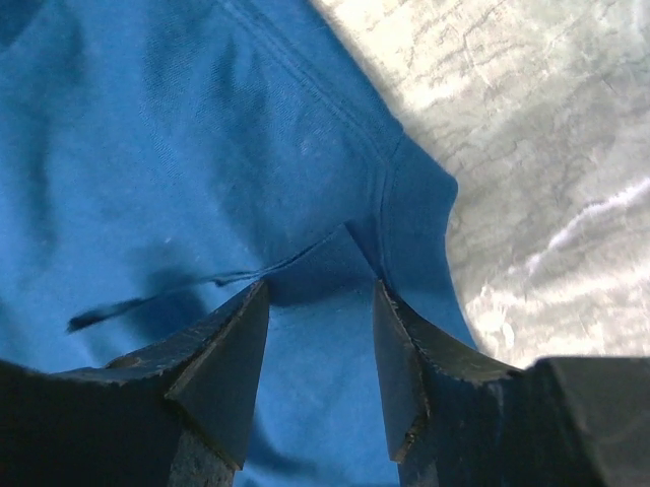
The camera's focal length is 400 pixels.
Give the pixel coordinates of the blue cloth. Answer "can't see it" if you can't see it.
Answer: (183, 152)
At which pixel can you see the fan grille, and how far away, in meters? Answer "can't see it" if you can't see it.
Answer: can't see it
So how far is the surface at (114, 46) from the surface at (174, 431)?
Answer: 0.140 m.
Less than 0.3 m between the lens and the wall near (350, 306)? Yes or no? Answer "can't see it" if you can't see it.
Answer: can't see it
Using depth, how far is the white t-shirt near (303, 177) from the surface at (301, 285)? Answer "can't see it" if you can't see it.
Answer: can't see it
